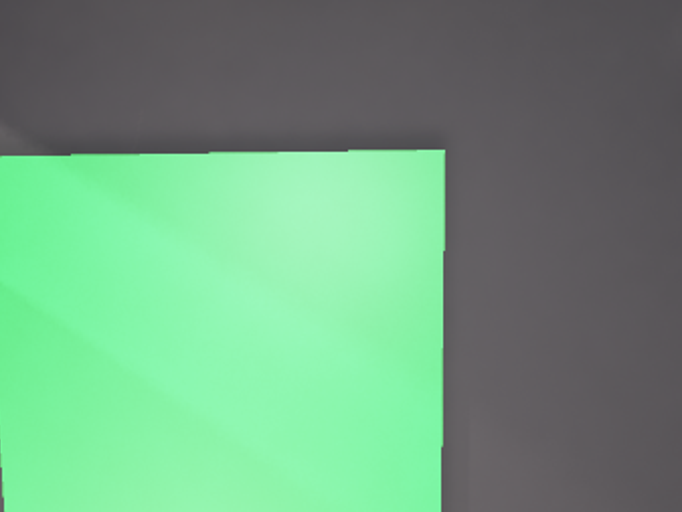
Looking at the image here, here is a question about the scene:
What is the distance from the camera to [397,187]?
18.0cm

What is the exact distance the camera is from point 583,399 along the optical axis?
190mm

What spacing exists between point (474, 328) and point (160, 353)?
0.236 ft

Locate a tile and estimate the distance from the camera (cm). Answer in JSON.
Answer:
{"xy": [219, 369], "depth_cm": 18.5}

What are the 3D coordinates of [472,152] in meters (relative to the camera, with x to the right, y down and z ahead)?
(0.029, -0.023, 0.183)

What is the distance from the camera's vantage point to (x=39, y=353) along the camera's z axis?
0.605 feet

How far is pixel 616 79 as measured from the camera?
0.182 meters

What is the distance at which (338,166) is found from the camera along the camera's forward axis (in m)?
0.180

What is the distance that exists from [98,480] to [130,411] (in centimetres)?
1.9

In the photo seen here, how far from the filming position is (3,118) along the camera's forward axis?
0.599 ft

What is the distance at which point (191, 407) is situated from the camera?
0.186 meters

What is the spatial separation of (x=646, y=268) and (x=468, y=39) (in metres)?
0.065

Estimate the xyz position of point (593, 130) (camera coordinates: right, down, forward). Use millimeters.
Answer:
(56, -28, 183)

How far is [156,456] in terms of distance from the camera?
187 mm

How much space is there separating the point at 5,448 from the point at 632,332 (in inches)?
5.81
